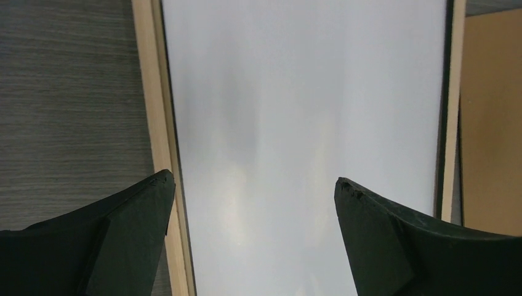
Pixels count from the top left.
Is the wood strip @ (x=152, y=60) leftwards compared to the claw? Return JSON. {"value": true}
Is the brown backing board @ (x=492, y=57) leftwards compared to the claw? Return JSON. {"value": false}
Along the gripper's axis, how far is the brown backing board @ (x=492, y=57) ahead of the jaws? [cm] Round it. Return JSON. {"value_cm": 21}
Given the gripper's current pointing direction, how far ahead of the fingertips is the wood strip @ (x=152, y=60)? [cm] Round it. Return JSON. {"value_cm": 12}
